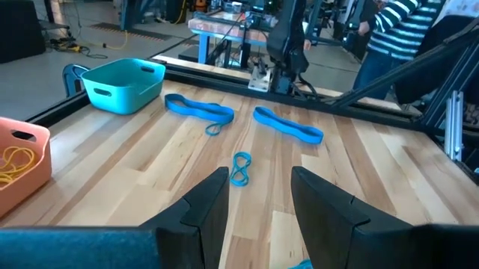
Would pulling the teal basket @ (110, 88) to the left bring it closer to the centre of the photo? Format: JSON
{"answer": "no"}
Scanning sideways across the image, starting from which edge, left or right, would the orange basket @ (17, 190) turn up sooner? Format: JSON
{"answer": "left"}
